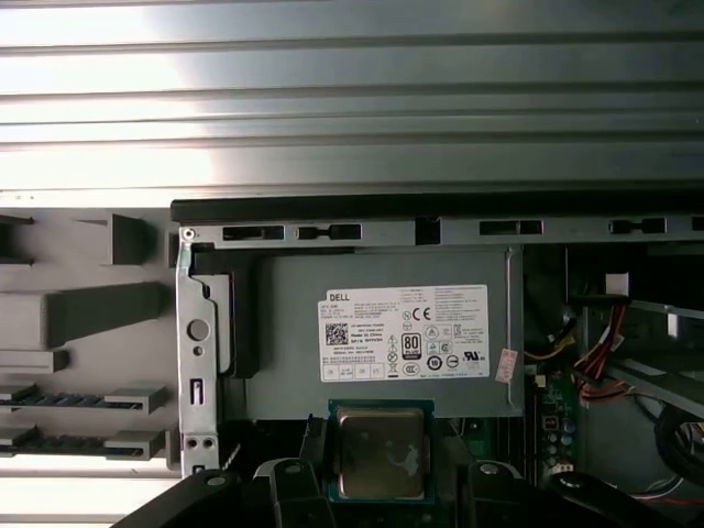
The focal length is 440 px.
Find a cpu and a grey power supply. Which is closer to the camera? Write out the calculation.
Cpu: at (380, 453), depth ≈ 15.0 cm
Grey power supply: at (385, 330), depth ≈ 20.0 cm
Compare the depths: 15.0 < 20.0
Answer: cpu
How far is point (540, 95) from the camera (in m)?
0.349
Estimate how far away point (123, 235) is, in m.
0.331
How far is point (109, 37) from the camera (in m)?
0.359
